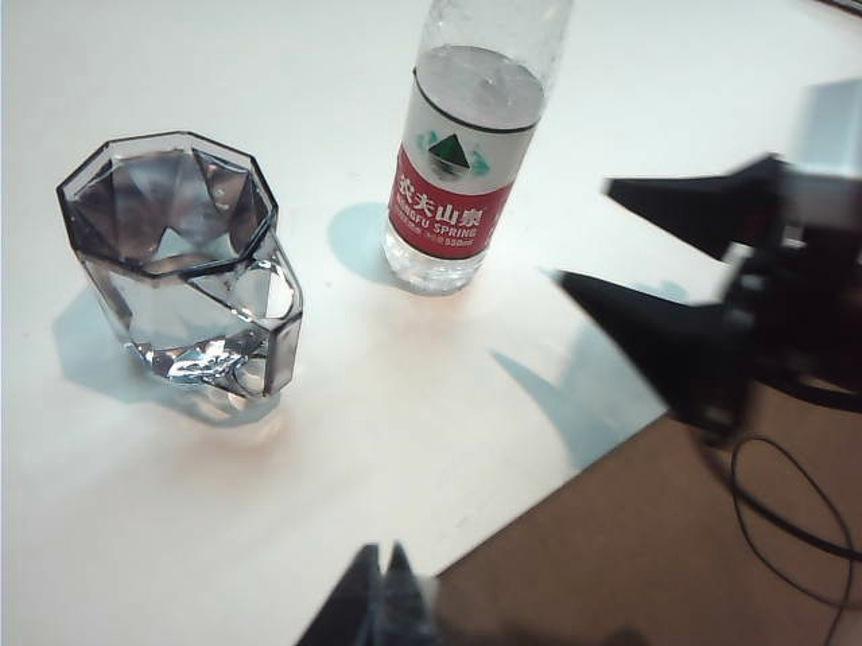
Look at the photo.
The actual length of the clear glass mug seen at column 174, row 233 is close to 120 mm.
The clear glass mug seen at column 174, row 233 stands 103 mm high.
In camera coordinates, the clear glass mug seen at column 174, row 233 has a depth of 292 mm.
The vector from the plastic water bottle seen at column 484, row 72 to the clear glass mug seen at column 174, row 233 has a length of 162 mm.
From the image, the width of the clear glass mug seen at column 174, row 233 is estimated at 74 mm.
